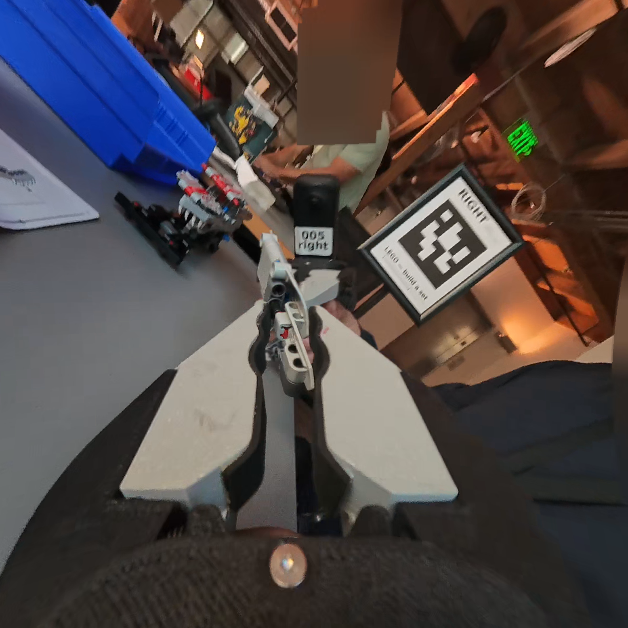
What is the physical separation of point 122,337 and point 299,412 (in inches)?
9.40

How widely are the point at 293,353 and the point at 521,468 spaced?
0.817 ft

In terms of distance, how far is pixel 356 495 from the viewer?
0.066 metres

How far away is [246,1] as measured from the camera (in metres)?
5.095

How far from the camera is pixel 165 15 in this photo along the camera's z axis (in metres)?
2.913

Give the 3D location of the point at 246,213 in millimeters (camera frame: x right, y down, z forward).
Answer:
(-88, -124, 415)

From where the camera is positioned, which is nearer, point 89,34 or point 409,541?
point 409,541

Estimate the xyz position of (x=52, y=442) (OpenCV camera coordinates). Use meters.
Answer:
(-0.105, 0.052, 0.119)

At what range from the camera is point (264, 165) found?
1.645 meters

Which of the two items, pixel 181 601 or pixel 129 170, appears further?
pixel 129 170

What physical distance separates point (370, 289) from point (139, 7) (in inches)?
99.25

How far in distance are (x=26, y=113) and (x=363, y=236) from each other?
145.7 centimetres

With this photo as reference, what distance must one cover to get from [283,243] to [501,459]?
1.685 ft

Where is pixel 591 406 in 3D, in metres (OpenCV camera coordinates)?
(0.243, 0.084, 0.302)

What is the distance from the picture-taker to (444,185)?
2.657ft

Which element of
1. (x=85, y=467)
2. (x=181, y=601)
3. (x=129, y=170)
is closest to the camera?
(x=181, y=601)

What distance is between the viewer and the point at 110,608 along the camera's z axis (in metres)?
0.040

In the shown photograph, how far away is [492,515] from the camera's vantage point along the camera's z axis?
6.0cm

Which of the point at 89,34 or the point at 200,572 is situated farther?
the point at 89,34

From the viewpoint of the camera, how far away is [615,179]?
3.584 metres

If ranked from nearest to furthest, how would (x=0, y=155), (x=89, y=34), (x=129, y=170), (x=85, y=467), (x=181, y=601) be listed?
(x=181, y=601)
(x=85, y=467)
(x=0, y=155)
(x=89, y=34)
(x=129, y=170)

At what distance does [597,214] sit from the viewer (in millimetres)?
3597

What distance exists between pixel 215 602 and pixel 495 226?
2.991ft
